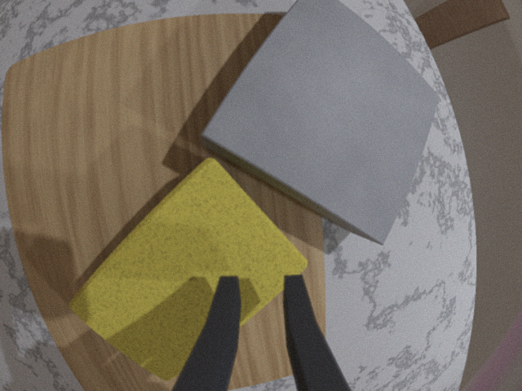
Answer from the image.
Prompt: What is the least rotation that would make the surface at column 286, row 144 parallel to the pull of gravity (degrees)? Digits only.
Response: 90

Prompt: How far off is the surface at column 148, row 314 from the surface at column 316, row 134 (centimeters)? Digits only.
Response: 12

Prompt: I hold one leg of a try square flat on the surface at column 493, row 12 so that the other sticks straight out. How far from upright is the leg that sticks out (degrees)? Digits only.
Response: 90

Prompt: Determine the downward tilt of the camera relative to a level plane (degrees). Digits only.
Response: 75

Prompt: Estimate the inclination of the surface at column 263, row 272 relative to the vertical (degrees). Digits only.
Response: 90

